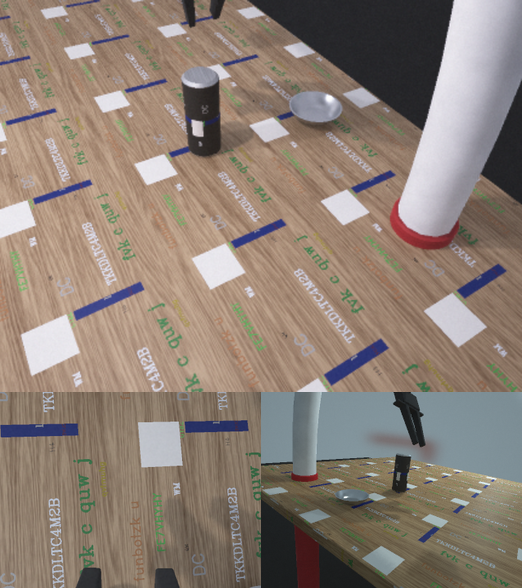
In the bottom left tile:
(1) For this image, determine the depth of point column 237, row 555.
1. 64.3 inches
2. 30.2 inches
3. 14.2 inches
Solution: 3. 14.2 inches
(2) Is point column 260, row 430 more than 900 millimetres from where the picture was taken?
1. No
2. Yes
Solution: 1. No
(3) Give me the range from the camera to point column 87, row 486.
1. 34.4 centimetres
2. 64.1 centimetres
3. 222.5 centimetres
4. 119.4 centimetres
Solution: 1. 34.4 centimetres
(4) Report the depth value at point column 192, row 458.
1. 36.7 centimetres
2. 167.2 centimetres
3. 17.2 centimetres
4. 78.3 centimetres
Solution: 1. 36.7 centimetres
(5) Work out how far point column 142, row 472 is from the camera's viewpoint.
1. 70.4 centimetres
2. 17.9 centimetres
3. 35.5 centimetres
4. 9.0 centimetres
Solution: 3. 35.5 centimetres
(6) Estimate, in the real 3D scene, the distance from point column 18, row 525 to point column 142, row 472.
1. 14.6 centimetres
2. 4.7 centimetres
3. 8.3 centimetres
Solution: 1. 14.6 centimetres
